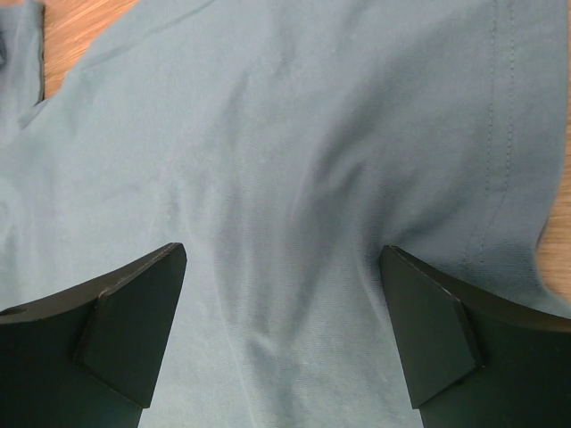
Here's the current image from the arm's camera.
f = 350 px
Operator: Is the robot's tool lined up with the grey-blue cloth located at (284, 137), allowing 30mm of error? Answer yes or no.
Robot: Yes.
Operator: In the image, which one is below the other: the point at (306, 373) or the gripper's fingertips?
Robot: In the image, the point at (306, 373) is below the gripper's fingertips.
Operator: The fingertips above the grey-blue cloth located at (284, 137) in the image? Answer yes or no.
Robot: No.
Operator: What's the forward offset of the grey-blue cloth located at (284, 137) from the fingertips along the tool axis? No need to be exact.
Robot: I'd say 63mm.
